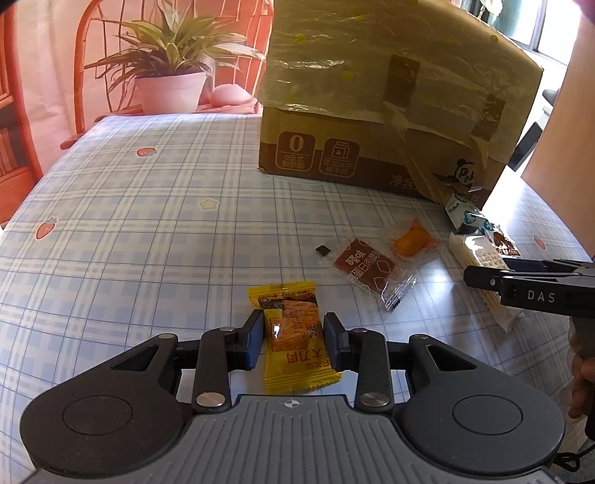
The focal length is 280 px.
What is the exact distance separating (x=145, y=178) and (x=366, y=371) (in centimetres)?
28.2

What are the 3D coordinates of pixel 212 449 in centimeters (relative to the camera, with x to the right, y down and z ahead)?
(-1.6, 3.9, 4.3)

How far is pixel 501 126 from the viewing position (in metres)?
0.216

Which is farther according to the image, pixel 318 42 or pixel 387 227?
pixel 387 227

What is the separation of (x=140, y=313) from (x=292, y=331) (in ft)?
0.329

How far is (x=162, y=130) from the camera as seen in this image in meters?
0.349

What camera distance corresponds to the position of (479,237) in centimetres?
23.4

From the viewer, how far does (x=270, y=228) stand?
0.229 m

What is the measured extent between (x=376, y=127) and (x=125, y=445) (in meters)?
0.275

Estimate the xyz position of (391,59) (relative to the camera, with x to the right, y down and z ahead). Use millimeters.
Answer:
(84, -165, 186)

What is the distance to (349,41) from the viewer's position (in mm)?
177

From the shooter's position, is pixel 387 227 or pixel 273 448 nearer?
pixel 273 448

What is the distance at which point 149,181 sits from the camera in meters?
0.255

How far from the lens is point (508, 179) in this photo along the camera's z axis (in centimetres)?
44.0

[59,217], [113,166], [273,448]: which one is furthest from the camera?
[113,166]

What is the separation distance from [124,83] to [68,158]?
0.208 m

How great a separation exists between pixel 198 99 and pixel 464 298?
548mm

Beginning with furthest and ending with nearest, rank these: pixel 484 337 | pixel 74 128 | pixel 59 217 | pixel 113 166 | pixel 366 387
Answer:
pixel 74 128 > pixel 113 166 > pixel 59 217 > pixel 484 337 > pixel 366 387

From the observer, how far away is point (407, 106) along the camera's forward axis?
0.705 ft

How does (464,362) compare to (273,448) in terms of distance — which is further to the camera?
(464,362)

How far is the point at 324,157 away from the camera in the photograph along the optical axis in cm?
26.5

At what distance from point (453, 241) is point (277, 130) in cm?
19.9

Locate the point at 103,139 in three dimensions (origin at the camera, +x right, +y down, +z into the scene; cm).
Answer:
(-28.9, -17.2, 32.3)
